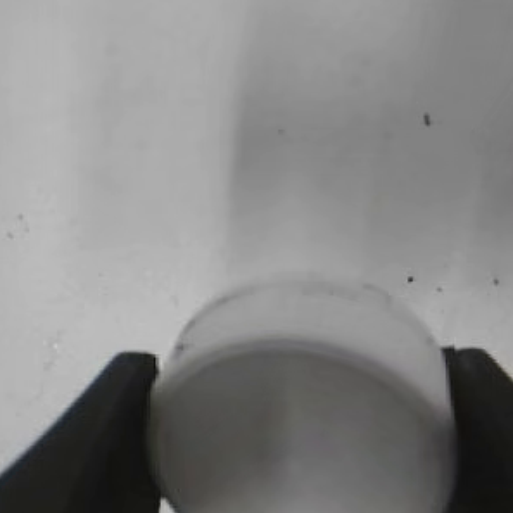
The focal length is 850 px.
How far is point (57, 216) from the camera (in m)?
0.16
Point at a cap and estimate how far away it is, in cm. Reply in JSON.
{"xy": [303, 429], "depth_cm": 10.2}
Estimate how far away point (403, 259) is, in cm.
14.8
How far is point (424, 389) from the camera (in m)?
0.10
